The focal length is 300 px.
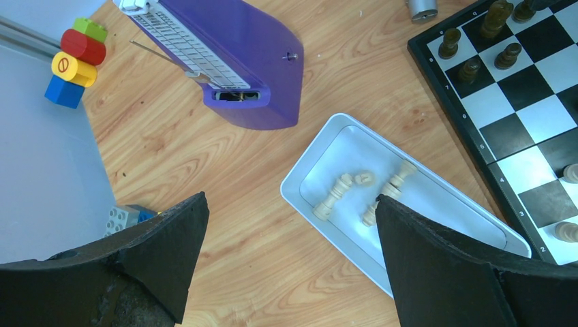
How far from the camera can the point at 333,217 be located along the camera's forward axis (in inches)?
12.59

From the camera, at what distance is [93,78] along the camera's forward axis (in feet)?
1.535

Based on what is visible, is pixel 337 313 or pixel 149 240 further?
pixel 337 313

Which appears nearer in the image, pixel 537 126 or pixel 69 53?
pixel 537 126

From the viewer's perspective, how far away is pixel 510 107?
0.844 ft

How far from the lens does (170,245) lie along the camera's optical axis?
0.103m

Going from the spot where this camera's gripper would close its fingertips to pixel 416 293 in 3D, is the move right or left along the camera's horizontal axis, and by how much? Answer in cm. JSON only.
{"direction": "right", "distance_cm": 4.3}

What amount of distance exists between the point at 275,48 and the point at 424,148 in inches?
7.03

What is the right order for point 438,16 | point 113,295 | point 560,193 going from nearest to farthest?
1. point 113,295
2. point 560,193
3. point 438,16

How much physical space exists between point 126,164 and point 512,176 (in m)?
0.475

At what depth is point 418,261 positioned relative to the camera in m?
0.100

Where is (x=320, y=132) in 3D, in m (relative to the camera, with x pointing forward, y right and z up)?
(0.269, 0.024, 0.031)

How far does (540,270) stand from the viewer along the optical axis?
6.1cm

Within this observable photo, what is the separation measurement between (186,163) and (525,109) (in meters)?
0.377

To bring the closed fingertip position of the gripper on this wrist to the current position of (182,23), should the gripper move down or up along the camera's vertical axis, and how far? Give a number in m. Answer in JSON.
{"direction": "up", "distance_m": 0.116}

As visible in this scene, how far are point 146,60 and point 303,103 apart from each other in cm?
26.3

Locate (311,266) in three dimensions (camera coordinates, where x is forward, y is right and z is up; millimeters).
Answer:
(325, 19, -111)

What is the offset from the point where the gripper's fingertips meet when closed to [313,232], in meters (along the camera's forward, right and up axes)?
(0.178, 0.023, -0.056)

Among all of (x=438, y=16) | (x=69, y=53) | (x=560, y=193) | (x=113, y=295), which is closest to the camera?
(x=113, y=295)

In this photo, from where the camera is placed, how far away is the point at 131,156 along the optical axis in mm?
432

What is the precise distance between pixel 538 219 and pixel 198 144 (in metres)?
0.371

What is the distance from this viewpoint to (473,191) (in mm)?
276

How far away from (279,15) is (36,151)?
1.291 ft

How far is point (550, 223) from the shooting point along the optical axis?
0.241 m

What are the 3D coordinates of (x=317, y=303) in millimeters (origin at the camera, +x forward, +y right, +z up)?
(320, 25, -149)

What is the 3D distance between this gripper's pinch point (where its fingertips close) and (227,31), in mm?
155
